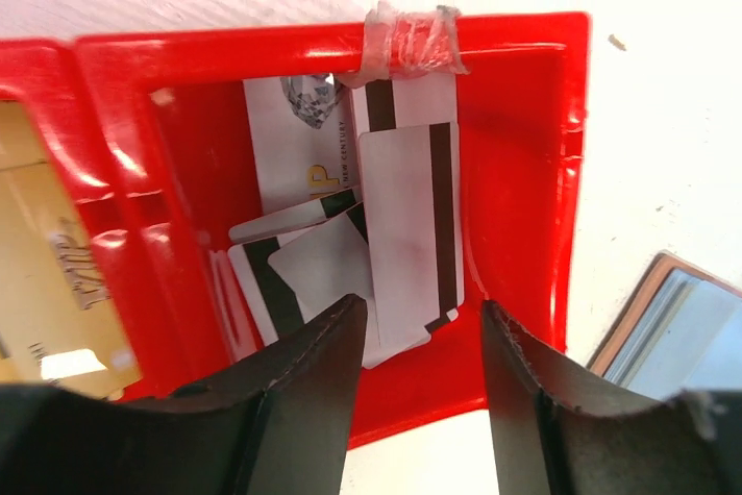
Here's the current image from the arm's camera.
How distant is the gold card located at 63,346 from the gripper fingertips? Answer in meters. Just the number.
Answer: 0.127
